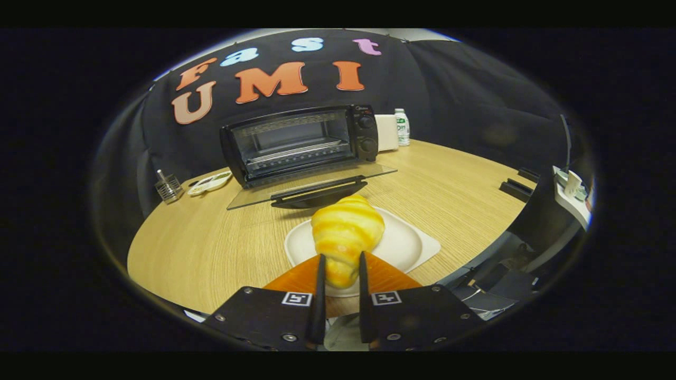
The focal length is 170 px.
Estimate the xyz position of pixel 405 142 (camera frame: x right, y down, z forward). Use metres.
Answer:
(0.263, -0.257, 0.637)

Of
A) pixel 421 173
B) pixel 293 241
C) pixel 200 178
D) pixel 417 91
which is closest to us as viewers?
pixel 293 241

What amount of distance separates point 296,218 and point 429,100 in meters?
1.203

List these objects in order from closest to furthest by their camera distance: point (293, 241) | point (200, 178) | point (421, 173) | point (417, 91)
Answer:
point (293, 241) < point (421, 173) < point (200, 178) < point (417, 91)

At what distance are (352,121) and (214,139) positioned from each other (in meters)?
0.773

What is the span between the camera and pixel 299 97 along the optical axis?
2.373ft

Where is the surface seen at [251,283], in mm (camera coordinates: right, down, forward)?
(-115, 127, 171)

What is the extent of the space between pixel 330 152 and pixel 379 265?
38.4 centimetres

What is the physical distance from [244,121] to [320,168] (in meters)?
0.228

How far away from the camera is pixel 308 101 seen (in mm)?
751

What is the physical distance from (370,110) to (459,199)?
314 mm

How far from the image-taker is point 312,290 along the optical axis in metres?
0.090

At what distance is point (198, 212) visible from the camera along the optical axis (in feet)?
1.038

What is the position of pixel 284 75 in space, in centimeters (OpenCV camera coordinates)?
(-28.5, -70.4, 61.9)

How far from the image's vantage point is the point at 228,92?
0.557 m

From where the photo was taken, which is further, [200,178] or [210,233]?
[200,178]

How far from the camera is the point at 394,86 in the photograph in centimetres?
80.0

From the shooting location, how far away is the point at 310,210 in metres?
0.306

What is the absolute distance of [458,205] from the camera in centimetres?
28.4

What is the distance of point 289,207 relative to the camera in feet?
0.843

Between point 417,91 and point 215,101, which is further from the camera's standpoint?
point 417,91

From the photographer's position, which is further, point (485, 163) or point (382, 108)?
point (382, 108)

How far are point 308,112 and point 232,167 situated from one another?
0.227 metres
